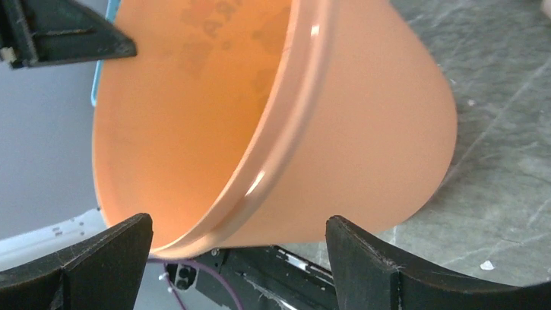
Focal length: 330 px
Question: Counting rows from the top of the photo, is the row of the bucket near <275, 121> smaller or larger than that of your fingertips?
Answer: The row number is smaller for the bucket near <275, 121>.

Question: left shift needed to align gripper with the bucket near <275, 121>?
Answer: No

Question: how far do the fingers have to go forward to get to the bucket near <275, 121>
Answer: The bucket near <275, 121>: 23 mm.

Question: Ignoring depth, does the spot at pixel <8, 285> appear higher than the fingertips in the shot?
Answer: No.

